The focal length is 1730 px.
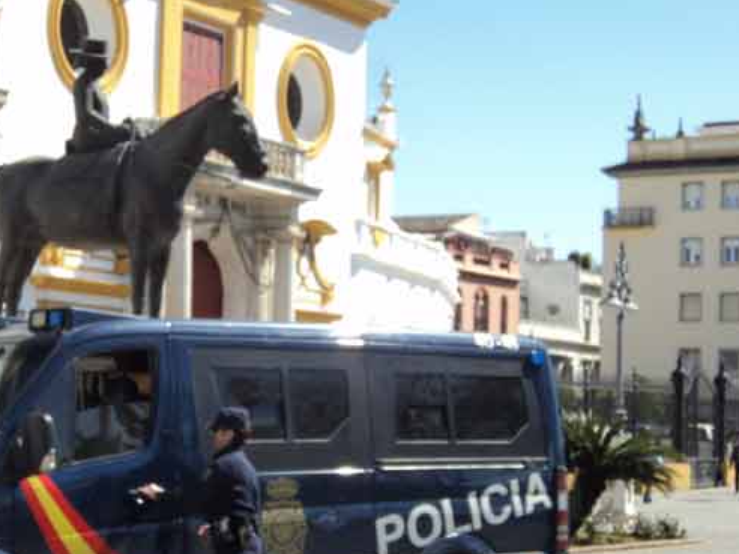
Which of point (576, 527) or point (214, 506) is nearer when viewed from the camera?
point (214, 506)

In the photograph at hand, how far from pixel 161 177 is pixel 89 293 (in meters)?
15.0

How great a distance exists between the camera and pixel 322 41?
125ft

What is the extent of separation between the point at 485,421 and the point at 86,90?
6.52 metres

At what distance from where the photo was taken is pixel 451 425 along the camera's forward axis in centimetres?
1184

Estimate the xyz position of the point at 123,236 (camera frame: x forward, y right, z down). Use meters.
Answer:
(16.26, -2.32, -0.38)

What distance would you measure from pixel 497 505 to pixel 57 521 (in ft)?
11.2

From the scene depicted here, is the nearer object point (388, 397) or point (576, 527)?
point (388, 397)

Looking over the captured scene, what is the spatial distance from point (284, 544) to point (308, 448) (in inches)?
25.2

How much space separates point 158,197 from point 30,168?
6.48 ft

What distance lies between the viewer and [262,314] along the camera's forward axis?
33.9 m

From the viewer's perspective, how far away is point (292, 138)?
36.8 metres

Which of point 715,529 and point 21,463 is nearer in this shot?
point 21,463

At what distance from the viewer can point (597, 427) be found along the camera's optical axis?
21.4 m

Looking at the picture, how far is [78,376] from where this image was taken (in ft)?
33.4

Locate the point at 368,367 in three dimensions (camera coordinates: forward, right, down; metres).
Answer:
(11.39, -0.01, 0.59)

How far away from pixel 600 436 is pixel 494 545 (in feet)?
31.4

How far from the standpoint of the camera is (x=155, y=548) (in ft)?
33.6

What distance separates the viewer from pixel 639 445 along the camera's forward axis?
21.2 meters

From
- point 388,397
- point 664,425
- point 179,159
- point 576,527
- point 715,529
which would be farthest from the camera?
point 664,425

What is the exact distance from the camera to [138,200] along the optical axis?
15.9 m

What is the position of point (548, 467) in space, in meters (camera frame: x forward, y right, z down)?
(12.31, 1.27, 1.35)

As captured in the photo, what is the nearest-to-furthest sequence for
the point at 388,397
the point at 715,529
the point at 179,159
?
the point at 388,397
the point at 179,159
the point at 715,529
